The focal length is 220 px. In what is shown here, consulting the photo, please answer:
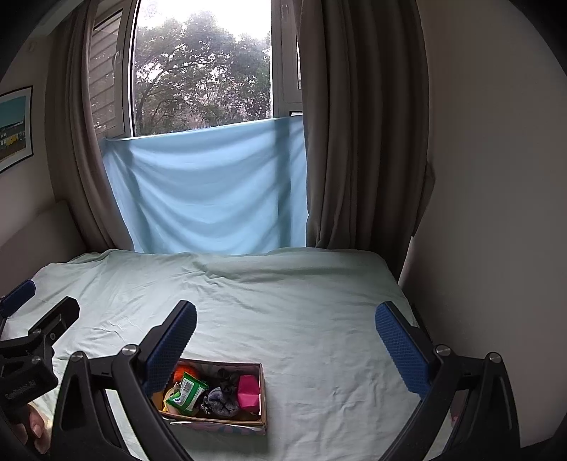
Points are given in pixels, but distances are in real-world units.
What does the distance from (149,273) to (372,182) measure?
112.9 centimetres

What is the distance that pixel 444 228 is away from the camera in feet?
2.30

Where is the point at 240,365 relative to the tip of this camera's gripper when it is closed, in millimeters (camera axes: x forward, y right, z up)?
(352, -112, -276)

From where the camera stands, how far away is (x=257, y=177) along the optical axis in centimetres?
106.4

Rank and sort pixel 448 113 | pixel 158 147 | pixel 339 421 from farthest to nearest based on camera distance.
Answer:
pixel 158 147 > pixel 448 113 > pixel 339 421

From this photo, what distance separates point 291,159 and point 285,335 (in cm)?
79.4

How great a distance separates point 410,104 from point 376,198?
1.576ft

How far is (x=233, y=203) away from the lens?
1134mm

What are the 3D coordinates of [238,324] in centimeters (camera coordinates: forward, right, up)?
(69.6, -15.6, -27.9)

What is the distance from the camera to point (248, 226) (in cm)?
120.7

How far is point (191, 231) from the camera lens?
1.22 metres

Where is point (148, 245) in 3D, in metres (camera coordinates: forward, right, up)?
(1.275, -0.922, -0.020)

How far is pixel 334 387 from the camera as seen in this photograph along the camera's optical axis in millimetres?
491

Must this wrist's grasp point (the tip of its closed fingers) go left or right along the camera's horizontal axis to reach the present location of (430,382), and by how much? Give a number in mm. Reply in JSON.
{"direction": "right", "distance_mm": 51}

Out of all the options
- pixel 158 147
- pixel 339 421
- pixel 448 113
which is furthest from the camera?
pixel 158 147

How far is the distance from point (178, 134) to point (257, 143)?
16.83 inches

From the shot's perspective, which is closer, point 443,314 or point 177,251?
point 443,314

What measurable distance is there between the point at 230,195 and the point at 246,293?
55.2 cm

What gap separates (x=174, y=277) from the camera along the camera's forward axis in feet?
2.95

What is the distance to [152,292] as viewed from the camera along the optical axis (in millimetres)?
815

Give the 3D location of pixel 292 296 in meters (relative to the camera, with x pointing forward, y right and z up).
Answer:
(0.793, 0.032, -0.203)

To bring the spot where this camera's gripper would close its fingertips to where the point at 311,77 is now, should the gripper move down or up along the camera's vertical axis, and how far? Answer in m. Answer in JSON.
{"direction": "up", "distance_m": 0.637}

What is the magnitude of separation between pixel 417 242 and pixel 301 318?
0.68m

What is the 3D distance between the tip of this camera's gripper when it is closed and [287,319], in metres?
0.62

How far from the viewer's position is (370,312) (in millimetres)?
704

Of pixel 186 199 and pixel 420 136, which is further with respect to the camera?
pixel 186 199
